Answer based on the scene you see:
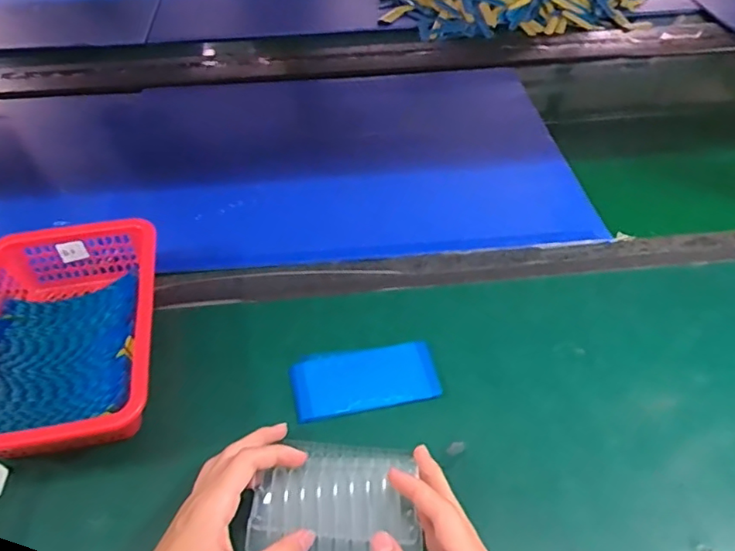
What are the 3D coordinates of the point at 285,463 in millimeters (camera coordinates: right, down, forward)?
(-59, 134, 397)

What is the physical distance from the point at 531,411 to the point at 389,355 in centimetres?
12.8

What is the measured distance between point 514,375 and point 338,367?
0.155 metres

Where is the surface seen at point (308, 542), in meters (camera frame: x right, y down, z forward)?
(-0.040, 0.180, 0.377)

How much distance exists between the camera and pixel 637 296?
1.838ft

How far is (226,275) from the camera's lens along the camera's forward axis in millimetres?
567

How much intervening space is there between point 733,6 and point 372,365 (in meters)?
1.003

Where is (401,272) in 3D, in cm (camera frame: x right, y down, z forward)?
(3.4, -0.3, 57.4)

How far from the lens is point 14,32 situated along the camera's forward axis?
0.924 m

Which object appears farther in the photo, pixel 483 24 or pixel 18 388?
pixel 483 24

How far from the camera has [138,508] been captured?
411mm

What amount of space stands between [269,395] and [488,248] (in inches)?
11.09

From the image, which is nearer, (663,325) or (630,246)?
(663,325)

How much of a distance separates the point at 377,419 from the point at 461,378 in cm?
8.3

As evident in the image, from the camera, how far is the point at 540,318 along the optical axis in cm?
53.9

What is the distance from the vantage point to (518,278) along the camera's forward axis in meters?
0.579

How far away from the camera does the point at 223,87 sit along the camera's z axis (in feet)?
2.707

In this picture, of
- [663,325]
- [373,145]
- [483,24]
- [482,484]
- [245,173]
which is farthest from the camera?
[483,24]

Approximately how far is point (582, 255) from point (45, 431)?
516 mm

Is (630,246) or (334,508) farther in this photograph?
(630,246)

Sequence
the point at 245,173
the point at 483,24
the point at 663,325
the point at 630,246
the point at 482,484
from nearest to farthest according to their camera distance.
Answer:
the point at 482,484, the point at 663,325, the point at 630,246, the point at 245,173, the point at 483,24

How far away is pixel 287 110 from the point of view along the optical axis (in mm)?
802

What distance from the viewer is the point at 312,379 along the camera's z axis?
0.484 metres
